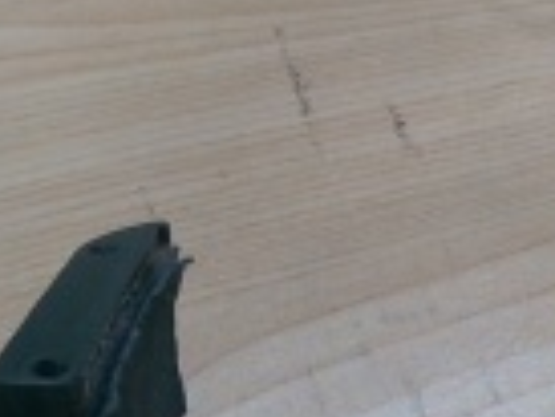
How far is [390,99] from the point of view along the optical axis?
221 millimetres

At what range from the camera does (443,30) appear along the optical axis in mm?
233

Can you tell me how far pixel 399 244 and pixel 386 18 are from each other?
69mm

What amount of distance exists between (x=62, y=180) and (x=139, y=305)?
0.128 metres

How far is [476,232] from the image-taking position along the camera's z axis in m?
0.201

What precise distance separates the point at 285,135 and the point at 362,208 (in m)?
0.027

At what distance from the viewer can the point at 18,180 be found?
20.9 cm

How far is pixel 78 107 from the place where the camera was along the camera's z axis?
0.724 ft

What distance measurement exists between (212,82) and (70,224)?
0.169 ft

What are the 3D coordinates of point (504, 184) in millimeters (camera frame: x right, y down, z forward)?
(54, -6, 208)

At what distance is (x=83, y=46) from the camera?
230 mm

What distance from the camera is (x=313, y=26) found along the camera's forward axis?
23.4cm

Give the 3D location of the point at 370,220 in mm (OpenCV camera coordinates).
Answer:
(22, 3, 203)

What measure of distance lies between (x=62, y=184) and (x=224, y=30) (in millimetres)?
60

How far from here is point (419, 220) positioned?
20.3cm

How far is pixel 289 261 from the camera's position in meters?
0.197

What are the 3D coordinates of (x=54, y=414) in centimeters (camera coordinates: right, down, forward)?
(-1.8, 1.6, 7.0)
